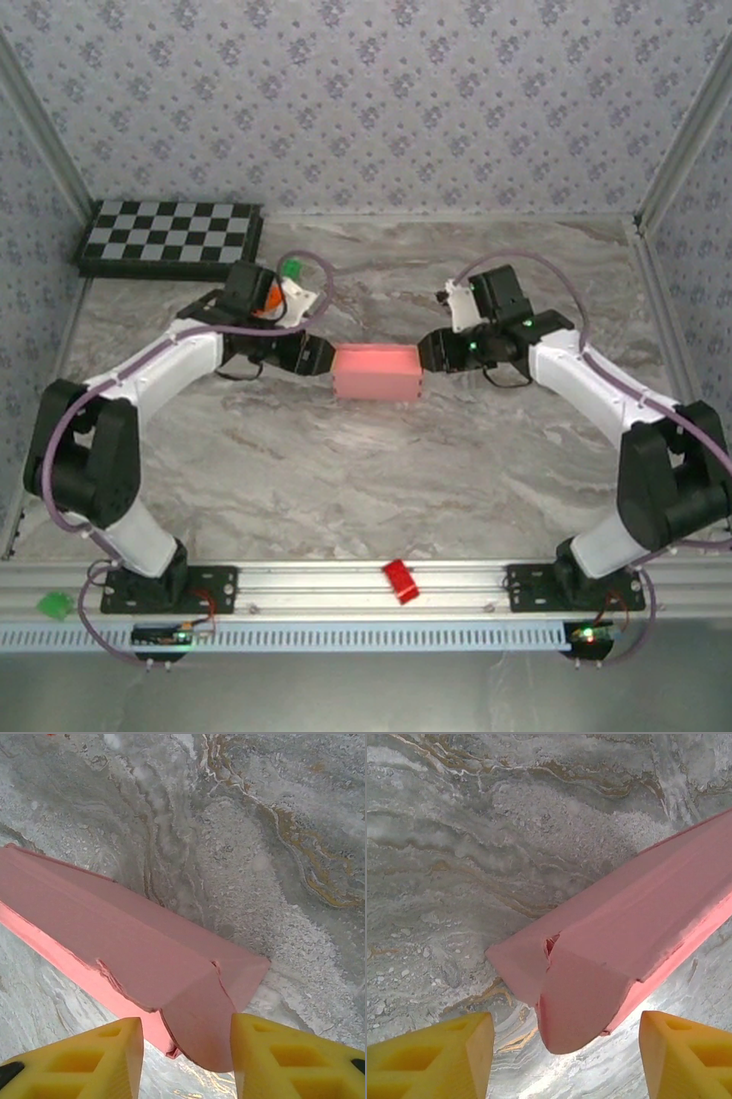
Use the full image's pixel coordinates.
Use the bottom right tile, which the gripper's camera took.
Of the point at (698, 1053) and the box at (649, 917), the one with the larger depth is the box at (649, 917).
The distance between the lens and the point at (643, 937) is 86 mm.
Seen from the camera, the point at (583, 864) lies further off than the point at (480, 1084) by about 152 mm.
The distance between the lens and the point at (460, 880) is 196 mm.
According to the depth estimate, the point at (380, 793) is 185 mm from the camera.
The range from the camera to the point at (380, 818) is 183 mm.
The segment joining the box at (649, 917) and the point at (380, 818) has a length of 171 mm.
